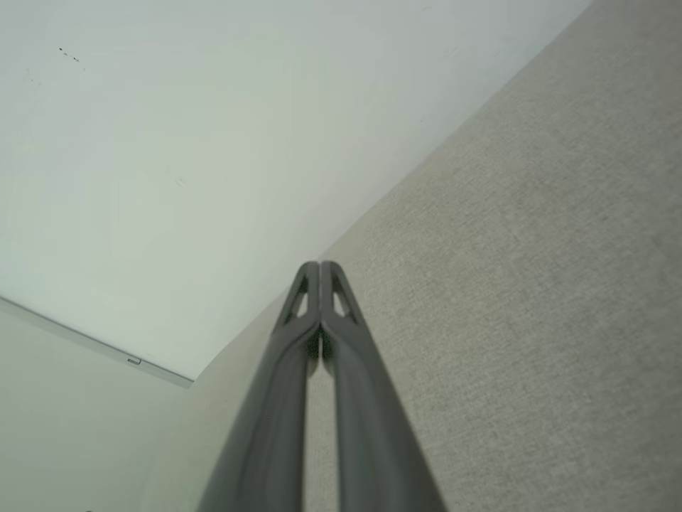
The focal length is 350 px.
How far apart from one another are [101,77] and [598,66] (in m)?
0.701

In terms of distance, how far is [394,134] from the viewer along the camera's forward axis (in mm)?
607

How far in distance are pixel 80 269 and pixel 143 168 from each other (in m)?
0.385

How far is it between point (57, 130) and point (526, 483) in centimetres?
85.8

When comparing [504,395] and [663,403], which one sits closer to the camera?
[663,403]

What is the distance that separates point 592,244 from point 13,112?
35.73 inches

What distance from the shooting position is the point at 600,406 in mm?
165

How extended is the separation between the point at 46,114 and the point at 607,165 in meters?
0.843

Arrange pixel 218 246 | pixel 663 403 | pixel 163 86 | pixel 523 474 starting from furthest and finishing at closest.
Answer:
pixel 218 246
pixel 163 86
pixel 523 474
pixel 663 403

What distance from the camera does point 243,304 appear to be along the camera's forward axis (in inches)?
33.91

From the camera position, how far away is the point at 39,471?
786 millimetres

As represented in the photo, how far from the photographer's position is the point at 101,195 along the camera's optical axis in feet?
2.295

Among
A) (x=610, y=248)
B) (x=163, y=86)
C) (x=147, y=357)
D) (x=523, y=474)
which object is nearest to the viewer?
(x=523, y=474)

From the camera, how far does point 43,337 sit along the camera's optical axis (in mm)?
946

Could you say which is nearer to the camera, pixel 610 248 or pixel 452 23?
pixel 610 248

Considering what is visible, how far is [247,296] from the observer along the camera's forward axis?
846 millimetres

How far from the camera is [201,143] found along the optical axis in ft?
2.050

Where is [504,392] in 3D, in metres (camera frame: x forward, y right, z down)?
(0.200, 0.091, 0.076)

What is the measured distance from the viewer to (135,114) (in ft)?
1.956

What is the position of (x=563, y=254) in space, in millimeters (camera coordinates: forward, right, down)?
(217, 134, -1)

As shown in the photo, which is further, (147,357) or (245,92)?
(147,357)

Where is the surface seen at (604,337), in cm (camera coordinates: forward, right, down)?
(17.8, 13.0, 4.0)

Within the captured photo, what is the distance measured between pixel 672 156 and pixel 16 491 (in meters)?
1.268
